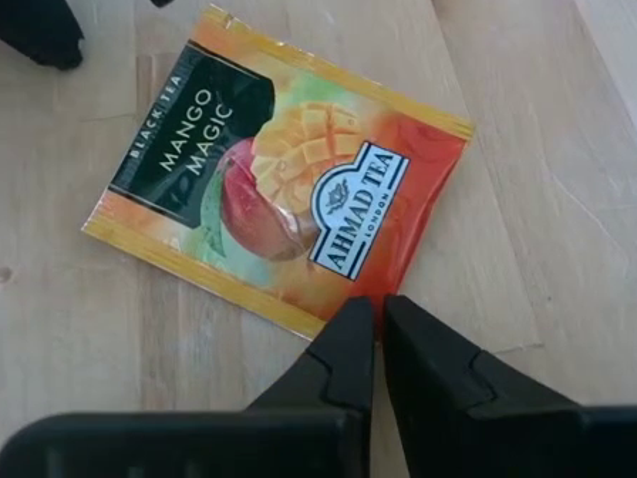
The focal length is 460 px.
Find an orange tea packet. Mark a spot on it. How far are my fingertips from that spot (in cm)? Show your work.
Where the fingertips would meet: pixel (372, 306), depth ≈ 11.0 cm
Orange tea packet: pixel (270, 194), depth ≈ 10.2 cm
Forward = object depth − fingertip depth = 10.2 − 11.0 = -0.8 cm
Right of the fingertips ≈ -2.3 cm
Down from the fingertips ≈ -2.6 cm
Total distance = √(forward² + right² + down²) = √((-0.8)² + (-2.3)² + (-2.6)²) = 3.6 cm
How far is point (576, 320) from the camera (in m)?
0.093
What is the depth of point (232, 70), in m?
0.110
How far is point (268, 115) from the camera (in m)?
0.107
